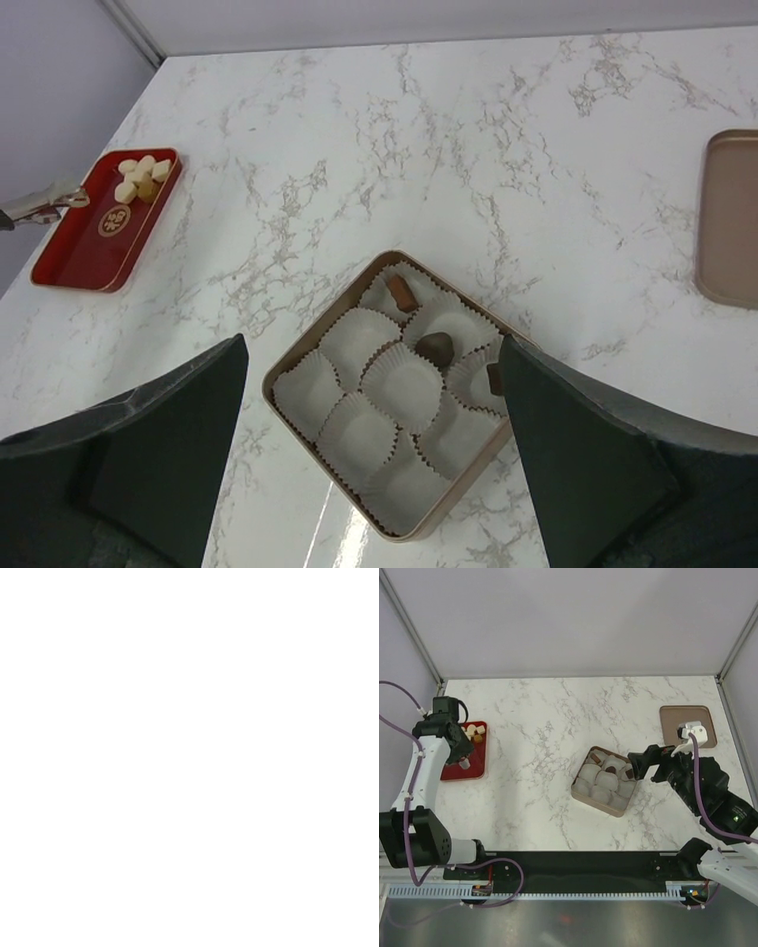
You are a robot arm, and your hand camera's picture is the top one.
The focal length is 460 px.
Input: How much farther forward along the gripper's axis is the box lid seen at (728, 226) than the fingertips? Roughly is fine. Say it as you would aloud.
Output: twenty-two centimetres
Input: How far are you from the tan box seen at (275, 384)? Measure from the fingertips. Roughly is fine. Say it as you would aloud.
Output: thirty centimetres
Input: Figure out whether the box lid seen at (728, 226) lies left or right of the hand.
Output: right
